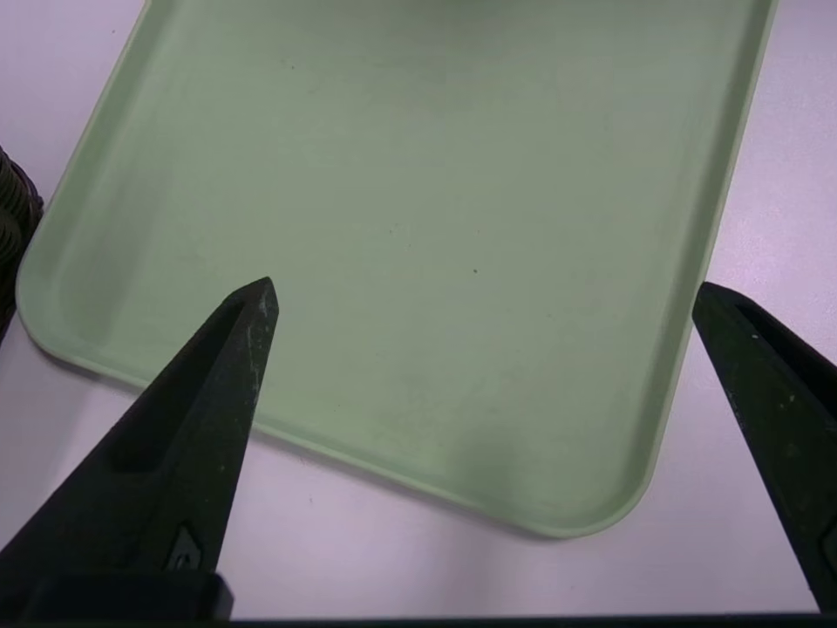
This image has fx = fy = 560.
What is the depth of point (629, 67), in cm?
24.7
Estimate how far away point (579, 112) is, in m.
0.245
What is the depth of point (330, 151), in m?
0.249
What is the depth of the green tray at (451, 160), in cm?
24.3
